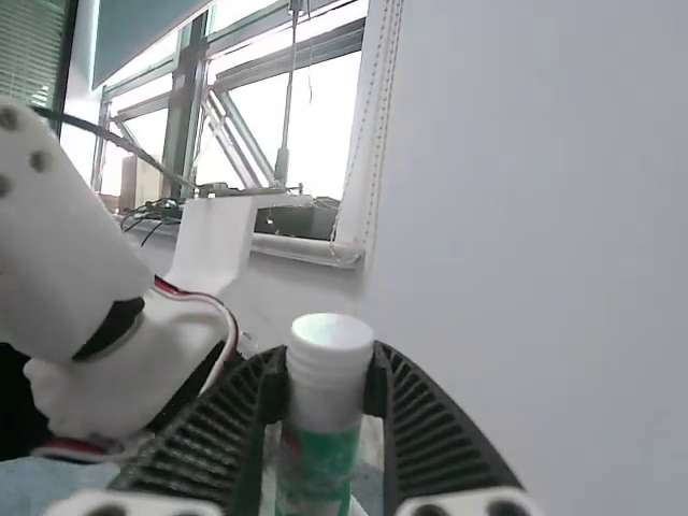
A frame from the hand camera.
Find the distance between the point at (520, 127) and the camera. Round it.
I'd say 47 cm.
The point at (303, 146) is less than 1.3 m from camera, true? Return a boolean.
True
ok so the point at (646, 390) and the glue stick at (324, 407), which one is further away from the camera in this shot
Farther: the point at (646, 390)
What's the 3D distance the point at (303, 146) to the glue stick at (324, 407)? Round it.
Straight line: 84 cm.
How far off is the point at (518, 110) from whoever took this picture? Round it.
Its depth is about 47 cm.
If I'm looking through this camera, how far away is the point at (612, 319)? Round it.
Its depth is about 42 cm.
